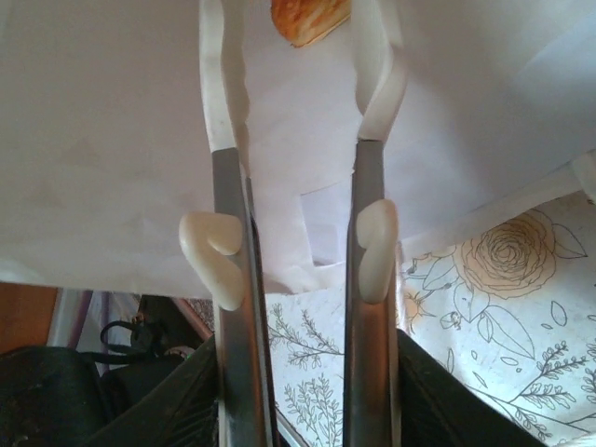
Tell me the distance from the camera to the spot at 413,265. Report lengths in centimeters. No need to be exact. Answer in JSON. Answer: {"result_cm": 18}
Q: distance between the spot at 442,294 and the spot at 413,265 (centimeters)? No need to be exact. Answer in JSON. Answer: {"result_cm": 2}
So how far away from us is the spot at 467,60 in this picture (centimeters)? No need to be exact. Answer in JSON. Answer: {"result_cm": 16}
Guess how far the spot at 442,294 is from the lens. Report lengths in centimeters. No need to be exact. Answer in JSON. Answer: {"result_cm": 17}
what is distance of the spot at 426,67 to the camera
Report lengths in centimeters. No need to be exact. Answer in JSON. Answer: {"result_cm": 17}
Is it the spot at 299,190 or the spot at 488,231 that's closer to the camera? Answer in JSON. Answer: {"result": "spot at 488,231"}
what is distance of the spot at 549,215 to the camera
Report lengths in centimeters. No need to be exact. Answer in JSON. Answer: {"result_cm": 14}
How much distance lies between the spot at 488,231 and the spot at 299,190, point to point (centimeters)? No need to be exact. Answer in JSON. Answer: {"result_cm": 10}
